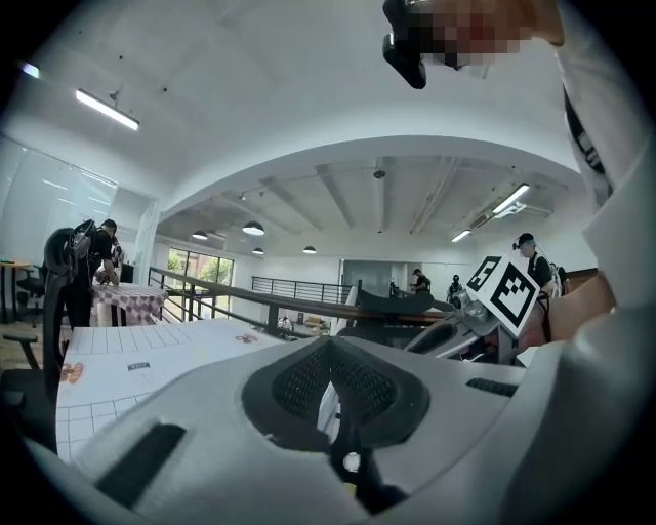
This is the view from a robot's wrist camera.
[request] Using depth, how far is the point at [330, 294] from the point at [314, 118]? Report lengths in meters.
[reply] 6.48m
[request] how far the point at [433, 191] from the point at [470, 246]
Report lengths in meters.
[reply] 4.28m
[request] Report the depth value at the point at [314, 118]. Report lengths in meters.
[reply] 1.16m
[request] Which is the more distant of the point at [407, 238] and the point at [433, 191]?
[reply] The point at [407, 238]
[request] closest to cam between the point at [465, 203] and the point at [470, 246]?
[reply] The point at [465, 203]
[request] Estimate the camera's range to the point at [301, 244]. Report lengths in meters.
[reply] 7.22m
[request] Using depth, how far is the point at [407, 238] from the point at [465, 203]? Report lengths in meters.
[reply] 2.84m
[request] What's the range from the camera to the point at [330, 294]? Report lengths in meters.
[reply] 6.96m
